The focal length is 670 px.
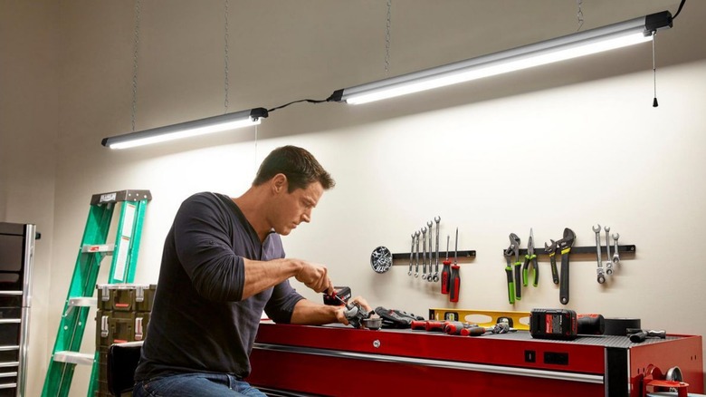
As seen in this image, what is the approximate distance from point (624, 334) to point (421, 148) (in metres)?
1.61

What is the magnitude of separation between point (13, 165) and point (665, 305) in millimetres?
4970

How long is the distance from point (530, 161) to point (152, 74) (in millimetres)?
3238

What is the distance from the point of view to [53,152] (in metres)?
5.85

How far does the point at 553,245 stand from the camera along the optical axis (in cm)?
318

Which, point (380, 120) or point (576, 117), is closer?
point (576, 117)

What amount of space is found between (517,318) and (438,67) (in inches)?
45.8

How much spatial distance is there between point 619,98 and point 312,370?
73.4 inches

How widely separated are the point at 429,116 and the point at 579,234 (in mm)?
1071

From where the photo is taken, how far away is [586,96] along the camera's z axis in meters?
3.20

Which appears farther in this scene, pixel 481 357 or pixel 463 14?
pixel 463 14

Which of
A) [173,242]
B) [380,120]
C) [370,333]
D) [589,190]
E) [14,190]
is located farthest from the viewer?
[14,190]

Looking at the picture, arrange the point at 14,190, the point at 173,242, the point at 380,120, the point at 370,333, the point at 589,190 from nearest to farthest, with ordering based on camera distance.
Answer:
the point at 173,242 → the point at 370,333 → the point at 589,190 → the point at 380,120 → the point at 14,190

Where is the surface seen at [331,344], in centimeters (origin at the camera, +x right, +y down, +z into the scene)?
(-9, 59, 271)

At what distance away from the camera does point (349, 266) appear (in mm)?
3992

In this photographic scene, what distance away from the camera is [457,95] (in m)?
3.62

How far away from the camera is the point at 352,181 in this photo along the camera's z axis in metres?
4.05

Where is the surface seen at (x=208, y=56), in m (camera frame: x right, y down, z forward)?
(-1.06, -1.04, 4.91)

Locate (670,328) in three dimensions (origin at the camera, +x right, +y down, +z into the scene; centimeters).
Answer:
(136, 56, 287)

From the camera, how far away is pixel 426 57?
12.5 feet

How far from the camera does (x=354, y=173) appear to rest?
4043 millimetres

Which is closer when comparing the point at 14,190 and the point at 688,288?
the point at 688,288

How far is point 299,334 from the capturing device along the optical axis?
2.83m
